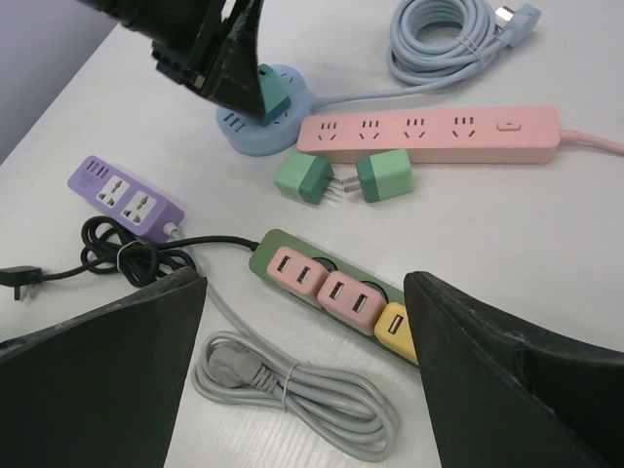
Along the camera's axes (x right, y down, z forward), how many cm is the pink power strip from the gripper's fingertips in x, in y, and in z? Make each value positive if it lies on that axis's positive side of the fingertips.
Answer:
(16.2, -9.9, 17.3)
Suppose the fingertips of the gripper sit at the origin. Along the camera axes, x right, y down, z forward, where is the green plug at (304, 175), in cm?
Answer:
(-0.2, -7.1, 21.4)
